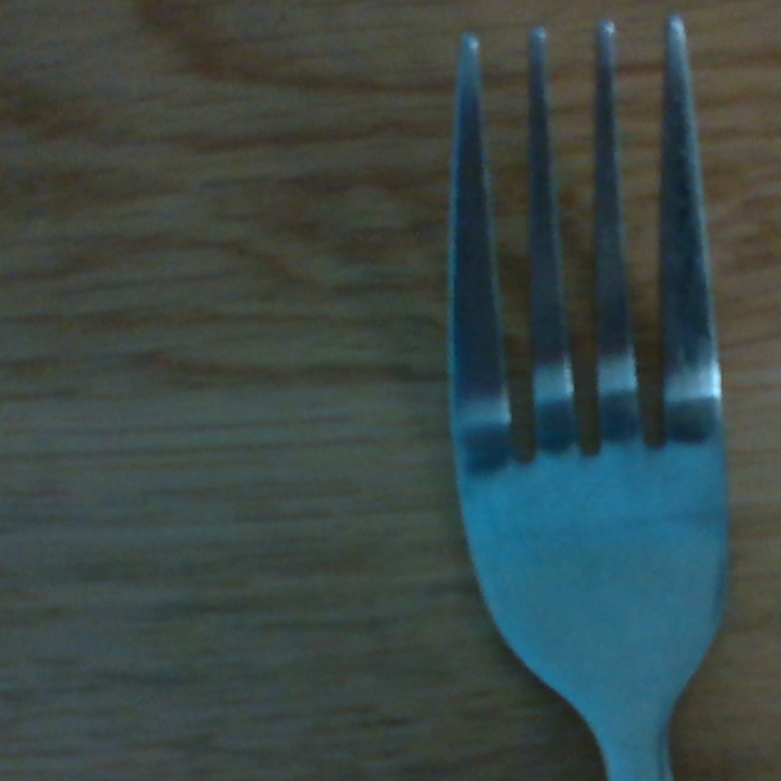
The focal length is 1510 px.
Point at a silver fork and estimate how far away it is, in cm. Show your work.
Location: (597, 547)
Endpoints: (487, 603), (724, 586)
Size in pixels = sqrt((724 - 487)**2 + (603 - 586)**2) = 238 px
True size ~ 2.3 cm
Depth = focal length * true size / size in pixels = 1510 * 2.3 / 238 = 14.6 cm
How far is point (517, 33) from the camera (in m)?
0.16
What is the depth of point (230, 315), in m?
0.15
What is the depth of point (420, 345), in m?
0.15
